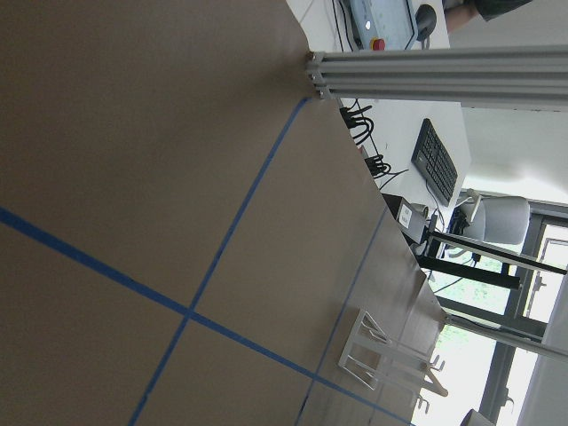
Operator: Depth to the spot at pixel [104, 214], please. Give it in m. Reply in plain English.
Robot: Looking through the camera, the spot at pixel [104, 214] is about 0.412 metres away.
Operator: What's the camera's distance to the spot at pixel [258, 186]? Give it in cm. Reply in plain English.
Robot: The spot at pixel [258, 186] appears at a camera distance of 58.2 centimetres.
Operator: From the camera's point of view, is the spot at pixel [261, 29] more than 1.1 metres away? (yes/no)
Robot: no
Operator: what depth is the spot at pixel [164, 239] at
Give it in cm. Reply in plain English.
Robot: In camera coordinates, the spot at pixel [164, 239] has a depth of 47.2 centimetres.
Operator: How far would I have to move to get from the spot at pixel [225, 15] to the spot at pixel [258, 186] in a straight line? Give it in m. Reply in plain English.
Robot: A straight line from the spot at pixel [225, 15] to the spot at pixel [258, 186] would be 0.220 metres long.
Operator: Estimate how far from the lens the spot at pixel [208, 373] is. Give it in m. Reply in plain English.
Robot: From where the picture was taken, the spot at pixel [208, 373] is about 0.556 metres away.
